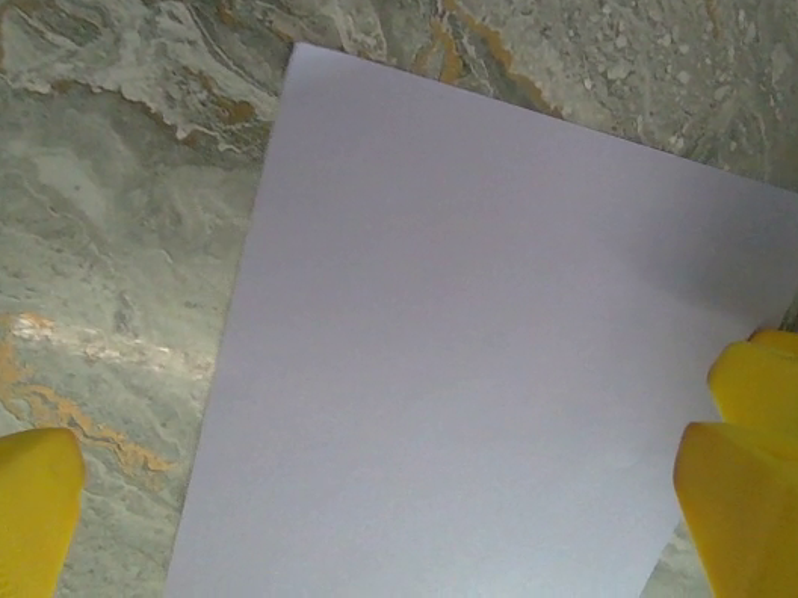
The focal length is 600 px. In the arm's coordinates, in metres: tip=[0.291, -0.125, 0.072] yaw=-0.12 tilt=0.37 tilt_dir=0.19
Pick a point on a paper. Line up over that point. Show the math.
Paper: at (491, 295)
Going straight down, the gripper lands at: (291, 306)
Gap right in the image ≈ 0.057 m
Gap up in the image ≈ -0.006 m
Image right, in the arm's axes = (cos(yaw), sin(yaw)) = (cos(-0.12), sin(-0.12)) = (0.993, -0.120)
Image up, in the arm's axes = (-sin(yaw), cos(yaw)) = (0.120, 0.993)
Move = gap right · image right + gap up · image up = 0.057 · (0.993, -0.120) + (-0.006) · (0.120, 0.993) = (0.056, -0.013) m
Target = tip + move = (0.291, -0.125) + (0.056, -0.013) = (0.347, -0.138) m
Length of the move = √(0.056² + (-0.013)²) = 0.057 m
Lined up before moving (within 0.02 m)? 0.057 ≥ 0.02, so no
